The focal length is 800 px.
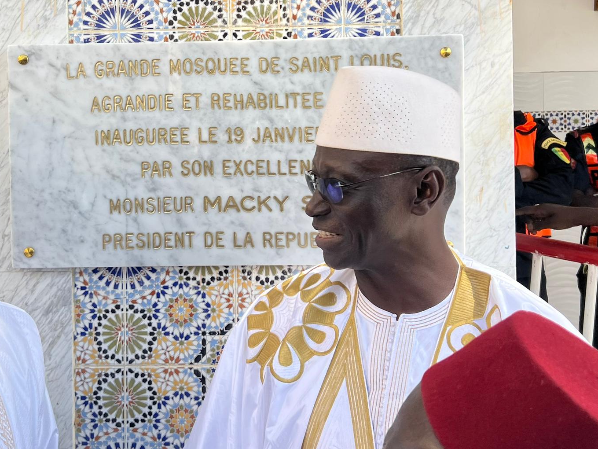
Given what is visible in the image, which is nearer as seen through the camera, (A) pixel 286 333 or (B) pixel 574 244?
(A) pixel 286 333

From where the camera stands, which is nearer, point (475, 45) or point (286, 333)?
point (286, 333)

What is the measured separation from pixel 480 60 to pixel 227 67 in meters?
0.81

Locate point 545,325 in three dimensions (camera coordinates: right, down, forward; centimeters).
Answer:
(24, 10, 83)

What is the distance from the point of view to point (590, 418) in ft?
2.38

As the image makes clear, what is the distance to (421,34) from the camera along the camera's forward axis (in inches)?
103

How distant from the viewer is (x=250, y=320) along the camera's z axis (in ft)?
5.97

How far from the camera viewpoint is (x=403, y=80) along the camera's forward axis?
1671 mm

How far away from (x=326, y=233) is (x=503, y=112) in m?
1.20

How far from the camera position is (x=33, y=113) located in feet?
8.43

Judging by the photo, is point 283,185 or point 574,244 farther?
point 574,244

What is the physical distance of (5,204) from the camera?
8.64ft

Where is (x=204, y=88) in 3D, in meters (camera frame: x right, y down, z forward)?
(-0.31, -0.45, 2.60)

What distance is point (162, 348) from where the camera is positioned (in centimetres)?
270

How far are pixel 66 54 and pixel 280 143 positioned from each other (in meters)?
0.77

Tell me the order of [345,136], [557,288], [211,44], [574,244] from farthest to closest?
1. [557,288]
2. [574,244]
3. [211,44]
4. [345,136]

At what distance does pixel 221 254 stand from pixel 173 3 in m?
0.85

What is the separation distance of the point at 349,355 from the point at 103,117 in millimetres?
1310

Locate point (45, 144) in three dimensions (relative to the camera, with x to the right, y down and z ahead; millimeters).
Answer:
(-845, -265, 2592)

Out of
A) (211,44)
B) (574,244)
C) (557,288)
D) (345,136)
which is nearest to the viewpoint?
(345,136)

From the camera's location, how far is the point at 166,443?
2.74 m

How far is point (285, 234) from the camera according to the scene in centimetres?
268

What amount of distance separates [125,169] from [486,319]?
1375 mm
